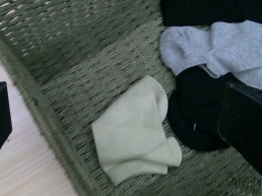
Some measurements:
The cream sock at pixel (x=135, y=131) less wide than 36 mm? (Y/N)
N.
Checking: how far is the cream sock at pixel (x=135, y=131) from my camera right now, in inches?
9.8 in.
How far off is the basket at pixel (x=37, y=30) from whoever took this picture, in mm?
235 mm.
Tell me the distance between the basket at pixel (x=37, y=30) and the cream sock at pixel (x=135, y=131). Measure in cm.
15.5 cm.
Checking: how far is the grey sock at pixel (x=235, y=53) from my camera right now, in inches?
10.3 in.
